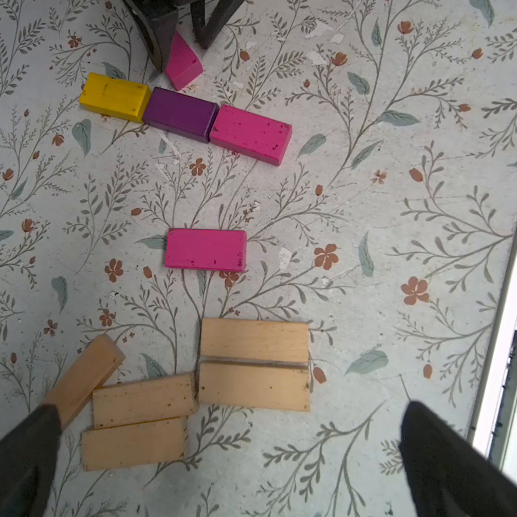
Is the gripper positioned left of the magenta block seen at [208, 250]? Return JSON. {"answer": false}
right or left: where does the yellow block seen at [112, 98] have to go to get to the magenta block seen at [208, 250]? Return JSON. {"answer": "right"}
Which way, right or left, should the tan block seen at [147, 442] be shifted to be centred horizontally in the image? Return JSON. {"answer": "right"}
If someone slid the yellow block seen at [112, 98] over to the tan block seen at [147, 442], would it travel up or down in the frame? Return JSON. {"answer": "down"}
